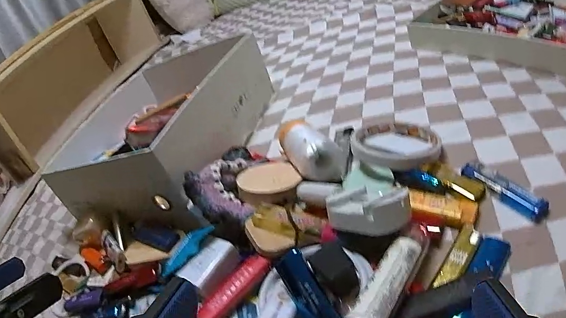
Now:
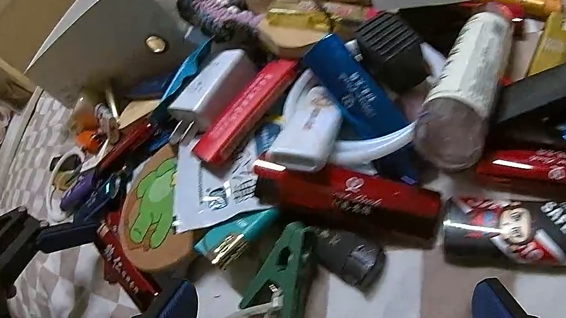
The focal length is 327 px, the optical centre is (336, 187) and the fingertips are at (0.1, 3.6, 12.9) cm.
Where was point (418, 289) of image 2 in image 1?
out of view
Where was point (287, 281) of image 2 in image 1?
out of view
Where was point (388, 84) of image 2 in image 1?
[329, 289]
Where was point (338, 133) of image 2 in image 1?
out of view
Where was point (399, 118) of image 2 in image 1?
[334, 315]
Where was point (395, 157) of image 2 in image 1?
out of view
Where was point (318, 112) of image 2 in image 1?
[281, 305]
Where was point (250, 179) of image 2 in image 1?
out of view
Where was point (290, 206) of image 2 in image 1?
out of view
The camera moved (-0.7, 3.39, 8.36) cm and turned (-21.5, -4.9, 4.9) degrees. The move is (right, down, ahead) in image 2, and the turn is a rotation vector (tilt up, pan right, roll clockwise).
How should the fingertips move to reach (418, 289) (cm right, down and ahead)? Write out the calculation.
Match in image 1: out of view, so can't triangulate
Estimated depth ≈ 12.4 cm
Right of the camera ≈ 3.3 cm
Down from the camera ≈ 4.1 cm
Offset = (right, down, depth) - fingertips = (3.3, 4.1, 12.4) - (0.1, 3.6, 12.9) = (3.2, 0.5, -0.5) cm
Between the fingers? maybe
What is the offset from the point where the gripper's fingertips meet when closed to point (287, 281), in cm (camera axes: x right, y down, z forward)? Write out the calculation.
Match in image 1: out of view, so can't triangulate
Estimated depth ≈ 12.9 cm
Right of the camera = (x - centre x) * depth / focal length = (287 - 336) * 12.9 / 327 = -1.9 cm
Down from the camera = (y - centre y) * depth / focal length = (281 - 187) * 12.9 / 327 = 3.7 cm
Offset = (right, down, depth) - fingertips = (-1.9, 3.7, 12.9) - (0.1, 3.6, 12.9) = (-2.0, 0.1, 0.0) cm
Between the fingers? maybe
